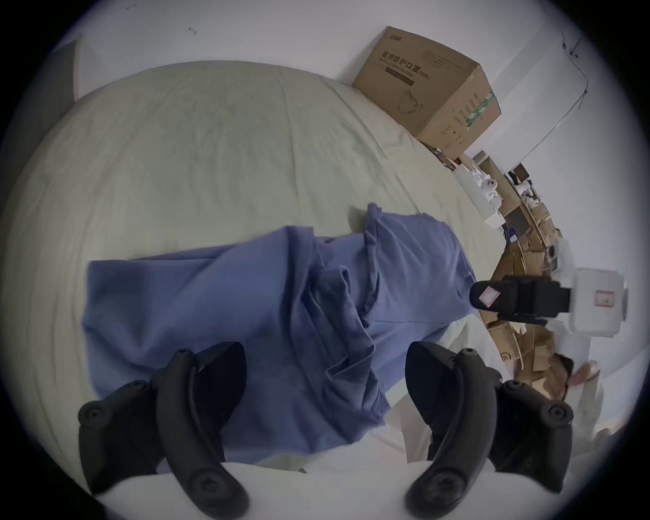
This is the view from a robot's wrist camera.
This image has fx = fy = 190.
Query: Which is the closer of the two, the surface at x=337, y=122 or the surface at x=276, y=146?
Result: surface at x=276, y=146
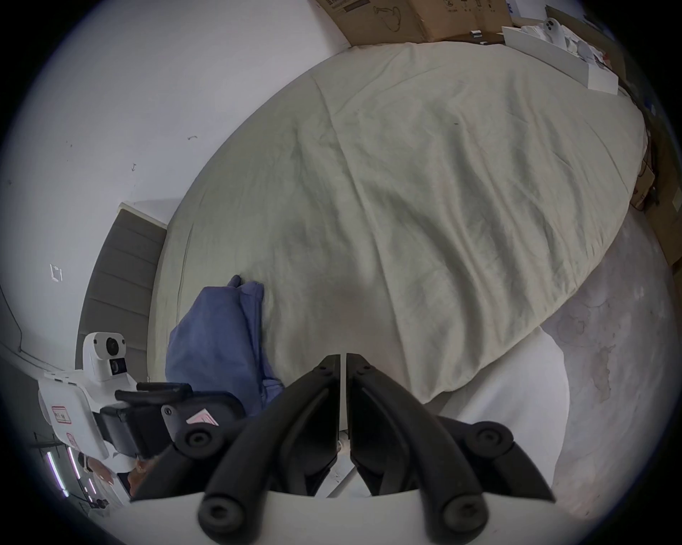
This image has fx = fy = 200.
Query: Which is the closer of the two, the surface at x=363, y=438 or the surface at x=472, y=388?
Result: surface at x=363, y=438
